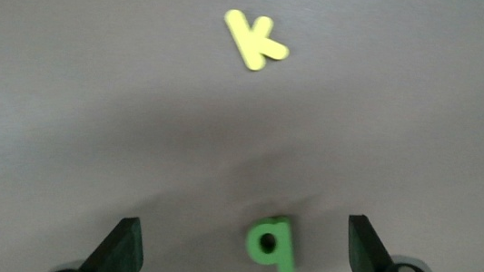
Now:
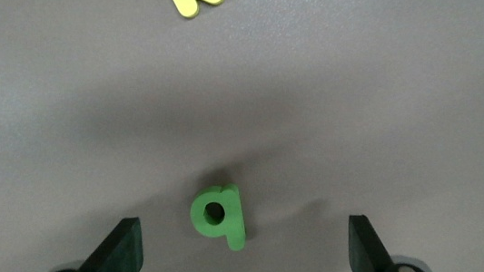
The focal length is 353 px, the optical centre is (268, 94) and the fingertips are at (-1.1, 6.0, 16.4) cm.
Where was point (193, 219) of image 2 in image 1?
[248, 248]
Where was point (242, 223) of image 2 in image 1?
[292, 252]
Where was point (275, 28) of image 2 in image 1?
[327, 79]
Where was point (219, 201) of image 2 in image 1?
[272, 232]
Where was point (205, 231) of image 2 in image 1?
[258, 259]
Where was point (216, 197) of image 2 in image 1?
[270, 228]
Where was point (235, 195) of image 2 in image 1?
[287, 227]
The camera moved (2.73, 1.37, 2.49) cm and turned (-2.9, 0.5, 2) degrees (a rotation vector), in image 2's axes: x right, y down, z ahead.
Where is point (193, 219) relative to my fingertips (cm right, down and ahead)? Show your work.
Same point in image 1: (248, 248)
Lens distortion: small
Corrected for the turn = (248, 248) rotated by (2.9, -0.5, -2) degrees = (250, 228)
Disparity in x = 250 − 193 = 57 px
Pixels from centre = 250 − 268 = -18 px
Depth = (focal length × move right − pixels from centre × move ahead) / disparity = (353 × 2.73 − (-18) × 2.49) / 57 = (963.69 − (-44.82)) / 57 = 1008.51 / 57 = 17.7 cm
Right of the camera = (x − centre x) × depth / focal length = (193 − 268) × 17.7 / 353 = -3.8 cm
Down from the camera = (y − centre y) × depth / focal length = (219 − 94) × 17.7 / 353 = 6.3 cm
Offset = (right, down, depth) − fingertips = (-3.8, 6.3, 17.7) − (-1.1, 6.0, 16.4) = (-2.7, 0.3, 1.3) cm
Would closing now pinch that exact spot? maybe
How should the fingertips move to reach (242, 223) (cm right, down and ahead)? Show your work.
Same point in image 1: (292, 252)
Lens distortion: small
Corrected for the turn = (292, 252) rotated by (2.9, -0.5, -2) degrees = (294, 230)
Disparity in x = 294 − 242 = 52 px
Pixels from centre = 294 − 268 = 26 px
Depth = (focal length × move right − pixels from centre × move ahead) / disparity = (353 × 2.73 − 26 × 2.49) / 52 = (963.69 − 64.74) / 52 = 898.95 / 52 = 17.3 cm
Right of the camera = (x − centre x) × depth / focal length = (242 − 268) × 17.3 / 353 = -1.3 cm
Down from the camera = (y − centre y) × depth / focal length = (223 − 94) × 17.3 / 353 = 6.3 cm
Offset = (right, down, depth) − fingertips = (-1.3, 6.3, 17.3) − (-1.1, 6.0, 16.4) = (-0.2, 0.3, 0.9) cm
Would closing now pinch that exact spot? maybe
